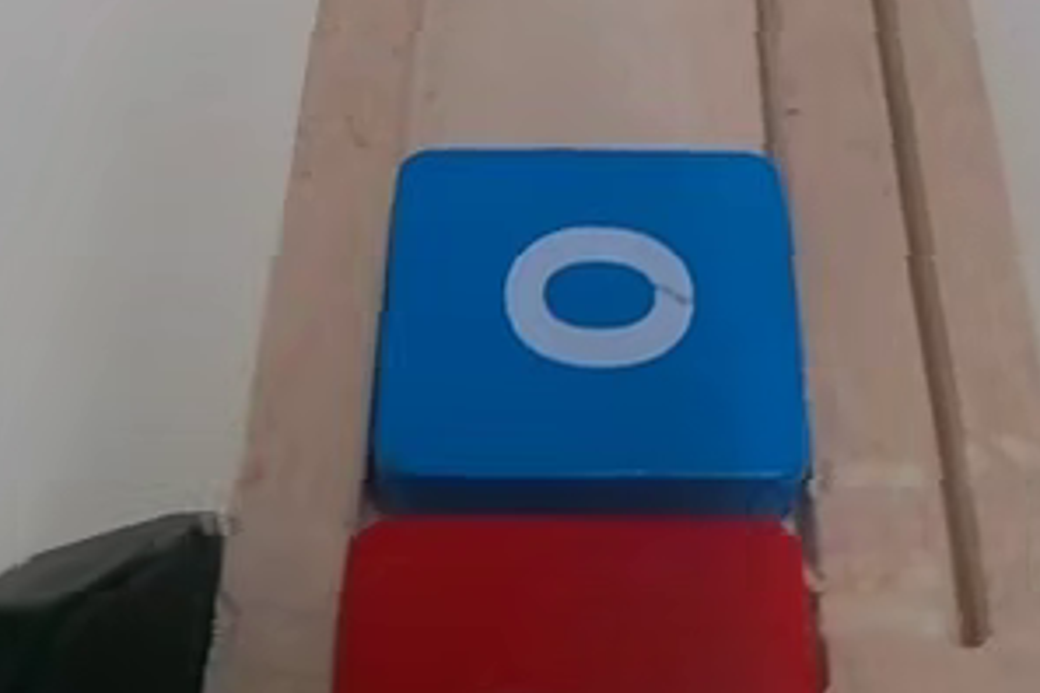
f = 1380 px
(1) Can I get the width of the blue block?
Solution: About 2.9 cm.
